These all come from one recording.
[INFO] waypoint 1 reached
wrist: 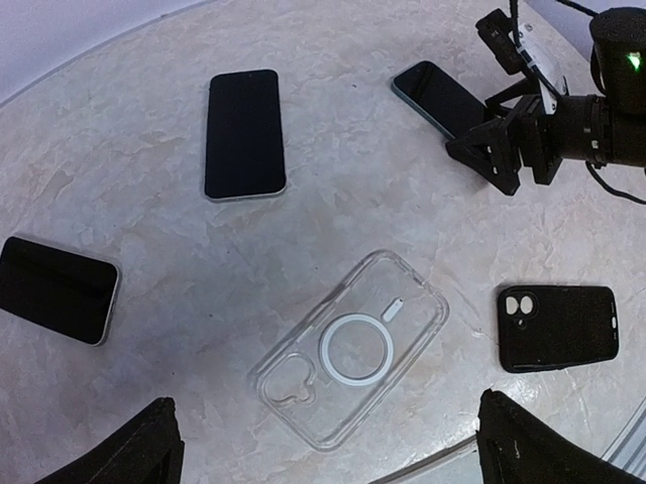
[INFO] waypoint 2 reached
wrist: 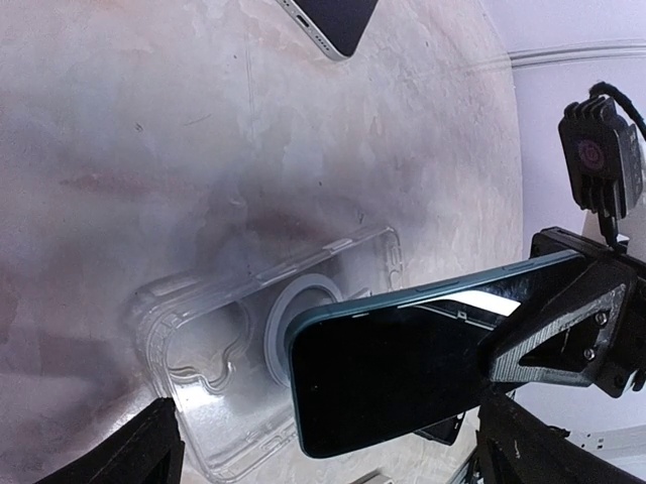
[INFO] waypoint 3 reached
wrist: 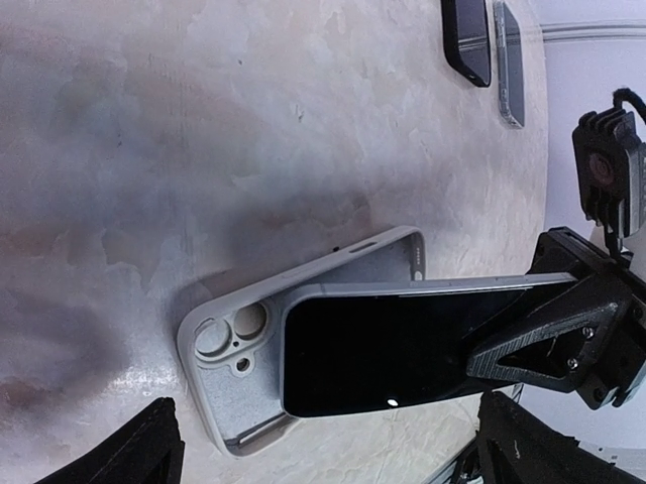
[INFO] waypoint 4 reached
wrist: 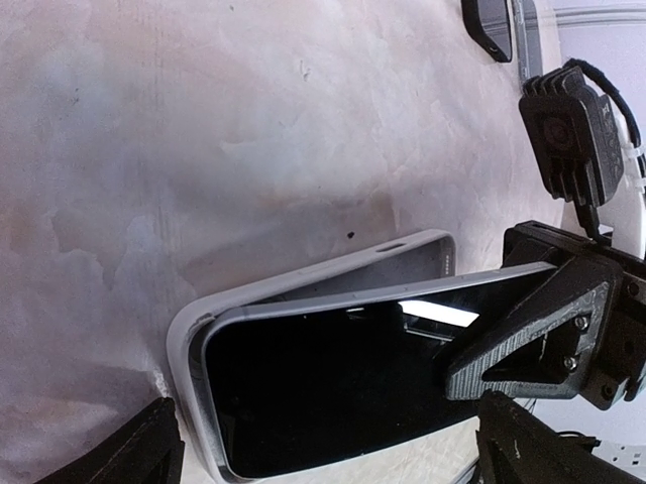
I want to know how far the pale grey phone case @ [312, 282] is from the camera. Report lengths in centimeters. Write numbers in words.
Thirteen centimetres
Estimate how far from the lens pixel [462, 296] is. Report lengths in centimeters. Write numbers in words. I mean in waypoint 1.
Twenty-eight centimetres
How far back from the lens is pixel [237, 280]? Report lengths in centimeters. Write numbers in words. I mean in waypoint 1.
Twenty-seven centimetres
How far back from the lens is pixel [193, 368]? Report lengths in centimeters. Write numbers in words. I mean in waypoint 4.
Nine centimetres
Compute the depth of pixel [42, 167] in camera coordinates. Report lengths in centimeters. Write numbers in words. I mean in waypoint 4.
Seven centimetres
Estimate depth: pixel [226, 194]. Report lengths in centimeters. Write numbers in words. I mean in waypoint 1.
Twenty-nine centimetres
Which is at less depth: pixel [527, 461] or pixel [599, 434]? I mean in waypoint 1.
Pixel [527, 461]
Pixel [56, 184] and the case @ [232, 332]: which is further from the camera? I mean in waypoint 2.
The case @ [232, 332]
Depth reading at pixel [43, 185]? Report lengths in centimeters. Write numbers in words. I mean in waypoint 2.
Eight centimetres
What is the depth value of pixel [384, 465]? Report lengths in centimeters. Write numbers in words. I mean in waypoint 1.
Twenty-three centimetres
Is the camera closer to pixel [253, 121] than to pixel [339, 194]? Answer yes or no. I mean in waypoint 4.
Yes
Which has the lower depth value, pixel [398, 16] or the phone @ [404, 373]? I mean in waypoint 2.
The phone @ [404, 373]
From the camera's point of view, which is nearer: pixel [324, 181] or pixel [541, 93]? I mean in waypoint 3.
Pixel [324, 181]
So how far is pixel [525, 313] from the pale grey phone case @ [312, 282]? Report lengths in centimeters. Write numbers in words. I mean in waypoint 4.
Eight centimetres
